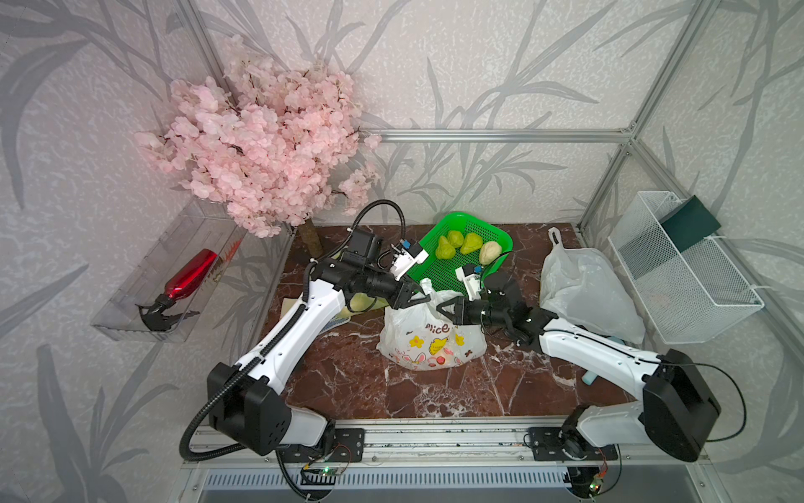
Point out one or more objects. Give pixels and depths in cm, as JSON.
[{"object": "green pear with stem", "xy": [444, 251], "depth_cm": 107.1}, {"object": "white plastic bag", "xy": [586, 281], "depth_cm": 98.1}, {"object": "pink cherry blossom tree", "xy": [274, 146], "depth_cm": 73.2}, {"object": "red black hair brush", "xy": [155, 315], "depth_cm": 59.6}]
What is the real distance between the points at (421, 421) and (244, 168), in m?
0.754
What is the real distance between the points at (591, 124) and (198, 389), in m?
1.337
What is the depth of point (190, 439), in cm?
37.6
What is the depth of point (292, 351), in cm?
45.3
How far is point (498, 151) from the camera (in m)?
1.037
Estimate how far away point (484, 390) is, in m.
0.836
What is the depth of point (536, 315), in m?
0.620
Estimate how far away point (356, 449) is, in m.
0.737
